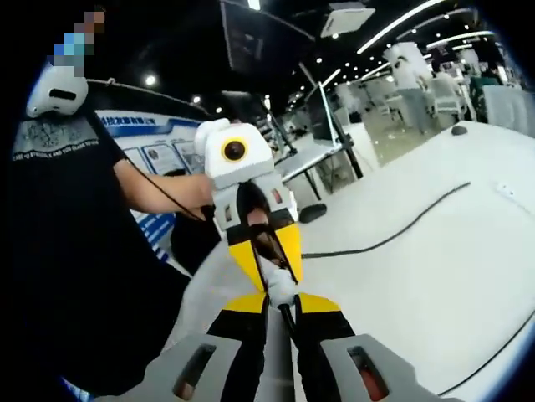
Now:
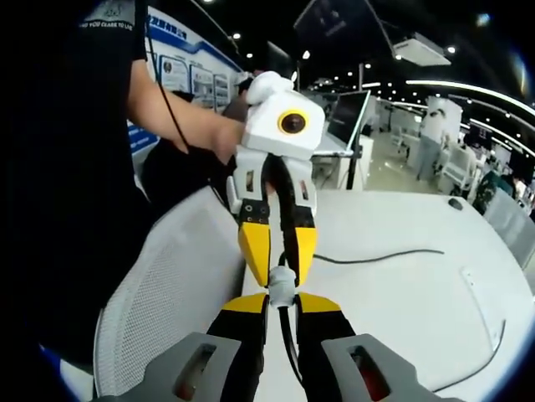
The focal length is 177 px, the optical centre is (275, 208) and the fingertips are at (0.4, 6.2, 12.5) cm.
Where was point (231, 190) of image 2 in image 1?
[217, 227]
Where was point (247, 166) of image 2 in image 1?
[223, 202]
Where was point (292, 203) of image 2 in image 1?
[269, 212]
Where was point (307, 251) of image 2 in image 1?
[292, 248]
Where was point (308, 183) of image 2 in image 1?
[281, 189]
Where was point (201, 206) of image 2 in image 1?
[225, 257]
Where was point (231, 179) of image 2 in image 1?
[214, 219]
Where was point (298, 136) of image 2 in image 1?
[247, 157]
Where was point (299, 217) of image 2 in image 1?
[276, 221]
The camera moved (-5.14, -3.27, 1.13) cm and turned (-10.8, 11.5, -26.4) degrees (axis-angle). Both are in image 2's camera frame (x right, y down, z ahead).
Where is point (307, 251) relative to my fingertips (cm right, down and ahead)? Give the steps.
In image 1: (292, 248)
Lens distortion: small
Without the rotation = (292, 248) rotated by (10.8, -11.5, 26.4) degrees = (246, 210)
Parallax in x = 246 - 307 = -61 px
Pixels from centre = 246 - 275 = -29 px
Depth = (focal length × move right - pixels from centre × move ahead) / parallax = (177 × (-5.14) - (-29) × 1.13) / (-61) = (-909.78 - (-32.77)) / (-61) = -877.01 / (-61) = 14.4 cm
Right of the camera = (x - centre x) × depth / focal length = (307 - 275) × 14.4 / 177 = 2.6 cm
Down from the camera = (y - centre y) × depth / focal length = (251 - 208) × 14.4 / 177 = 3.5 cm
From the fingertips = (right, down, depth) - fingertips = (2.6, 3.5, 14.4) - (0.4, 6.2, 12.5) = (2.2, -2.7, 1.9) cm
Between the fingers? no
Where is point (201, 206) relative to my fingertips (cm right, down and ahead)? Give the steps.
In image 1: (225, 257)
Lens distortion: small
Without the rotation = (225, 257) rotated by (10.8, -11.5, 26.4) degrees = (176, 189)
Parallax in x = 176 - 201 = -25 px
Pixels from centre = 176 - 275 = -99 px
Depth = (focal length × move right - pixels from centre × move ahead) / parallax = (177 × (-5.14) - (-99) × 1.13) / (-25) = (-909.78 - (-111.87)) / (-25) = -797.91 / (-25) = 31.9 cm
Right of the camera ≈ -14.1 cm
Down from the camera ≈ -0.4 cm
From the fingertips = (right, down, depth) - fingertips = (-14.1, -0.4, 31.9) - (0.4, 6.2, 12.5) = (-14.5, -6.6, 19.4) cm
Between the fingers? no
